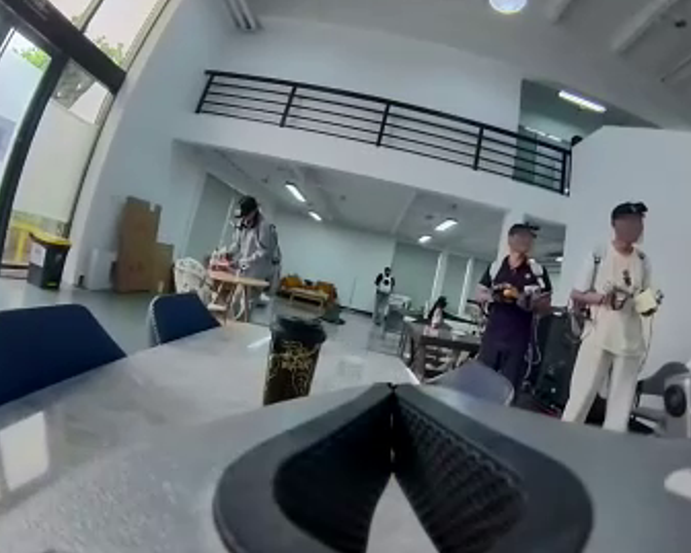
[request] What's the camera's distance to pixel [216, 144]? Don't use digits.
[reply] Four hundred thirty-three centimetres.
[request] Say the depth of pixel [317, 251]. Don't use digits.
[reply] Eight hundred nine centimetres.
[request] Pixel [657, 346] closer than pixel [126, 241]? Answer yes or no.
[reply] Yes.
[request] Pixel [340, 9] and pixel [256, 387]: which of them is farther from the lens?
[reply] Pixel [340, 9].
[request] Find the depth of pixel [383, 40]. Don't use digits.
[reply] Four hundred twenty centimetres.
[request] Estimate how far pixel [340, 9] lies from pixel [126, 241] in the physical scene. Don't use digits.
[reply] Four hundred ninety-nine centimetres.
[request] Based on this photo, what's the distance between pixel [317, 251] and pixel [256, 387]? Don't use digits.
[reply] Seven hundred fifty centimetres.
